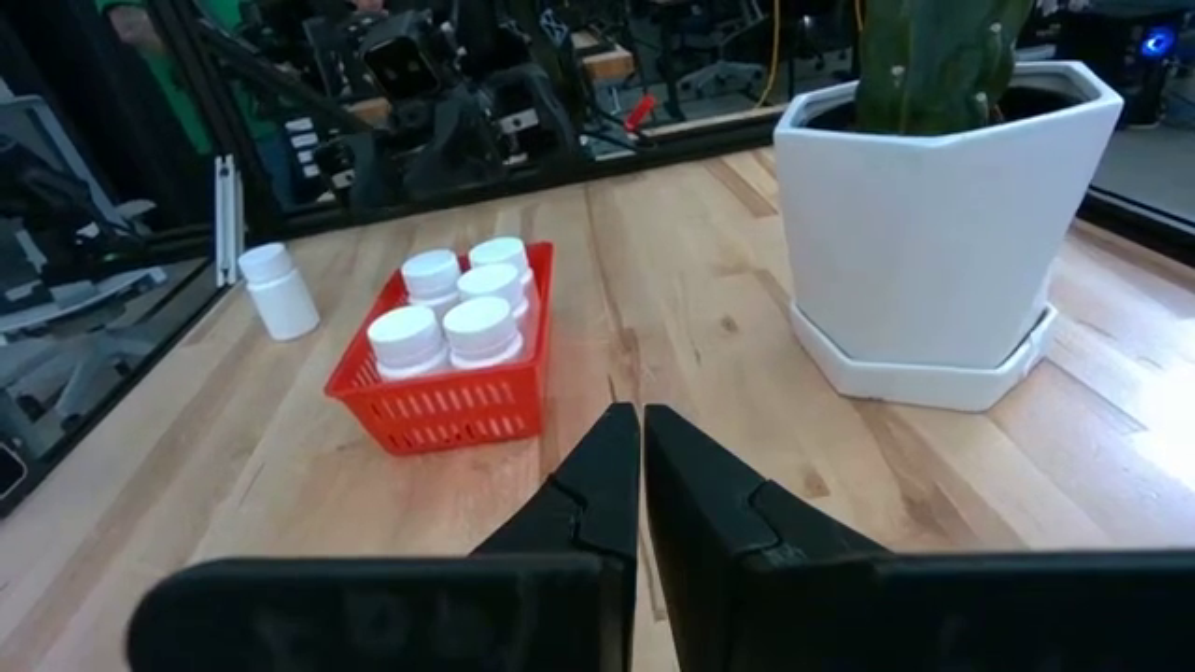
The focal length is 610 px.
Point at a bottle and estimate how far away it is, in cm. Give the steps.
Location: (275, 286)
Edge pixels: (258, 247), (298, 336)
Apparent size = √((298 − 258)² + (336 − 247)²) = 98 px
Real size ≈ 7.6 cm
Depth = focal length × real size ÷ apparent size = 610 × 7.6 ÷ 98 = 47.3 cm
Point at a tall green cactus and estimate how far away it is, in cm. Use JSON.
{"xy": [936, 45], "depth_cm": 24.4}
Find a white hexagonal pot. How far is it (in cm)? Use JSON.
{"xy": [927, 217], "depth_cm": 24.5}
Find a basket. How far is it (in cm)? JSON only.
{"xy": [454, 409], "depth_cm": 31.5}
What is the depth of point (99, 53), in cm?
262.3
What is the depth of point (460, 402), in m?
0.312
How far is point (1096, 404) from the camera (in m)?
0.285
